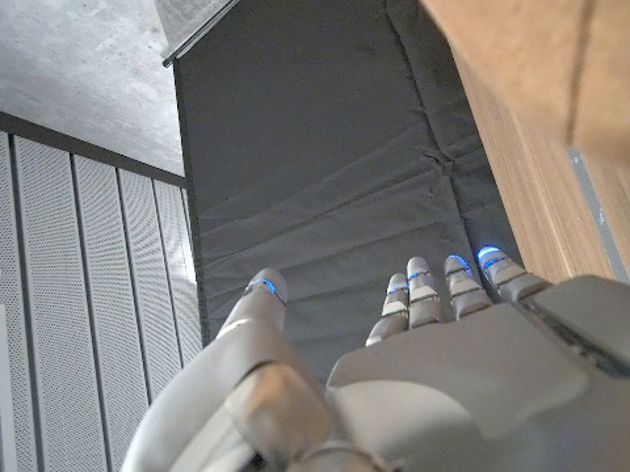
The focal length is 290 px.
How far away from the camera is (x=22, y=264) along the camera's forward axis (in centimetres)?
119.6

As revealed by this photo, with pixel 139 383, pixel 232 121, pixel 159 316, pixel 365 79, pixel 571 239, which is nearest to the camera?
pixel 571 239

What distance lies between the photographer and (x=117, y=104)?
1360 millimetres

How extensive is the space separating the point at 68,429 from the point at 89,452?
0.383 ft

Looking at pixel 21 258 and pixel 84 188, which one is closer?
pixel 21 258

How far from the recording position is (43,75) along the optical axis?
118.1 cm

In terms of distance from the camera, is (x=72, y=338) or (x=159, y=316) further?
(x=159, y=316)

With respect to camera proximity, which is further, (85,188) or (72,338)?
(85,188)

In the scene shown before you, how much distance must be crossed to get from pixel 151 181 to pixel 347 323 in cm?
154.4

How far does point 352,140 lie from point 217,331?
0.62m

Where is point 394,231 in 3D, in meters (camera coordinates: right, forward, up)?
(0.188, 0.661, 0.009)

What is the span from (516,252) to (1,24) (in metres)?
1.53

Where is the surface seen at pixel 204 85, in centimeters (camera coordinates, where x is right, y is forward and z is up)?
(-36.9, 106.8, 46.8)

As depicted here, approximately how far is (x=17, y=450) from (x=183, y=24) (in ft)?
4.59

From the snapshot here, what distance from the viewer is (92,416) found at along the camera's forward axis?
1.21 m

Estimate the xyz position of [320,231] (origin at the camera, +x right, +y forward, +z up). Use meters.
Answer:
(0.020, 0.759, 0.009)

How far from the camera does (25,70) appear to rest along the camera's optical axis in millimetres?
1156

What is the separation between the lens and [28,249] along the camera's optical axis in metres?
1.22

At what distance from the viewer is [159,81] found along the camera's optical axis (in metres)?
1.29

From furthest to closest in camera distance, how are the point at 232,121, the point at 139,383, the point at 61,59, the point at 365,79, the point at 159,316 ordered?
the point at 159,316 > the point at 139,383 > the point at 61,59 > the point at 232,121 > the point at 365,79

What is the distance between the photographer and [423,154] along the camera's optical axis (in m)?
0.63

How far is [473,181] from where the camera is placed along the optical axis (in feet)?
1.89

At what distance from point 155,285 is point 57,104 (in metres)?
0.80
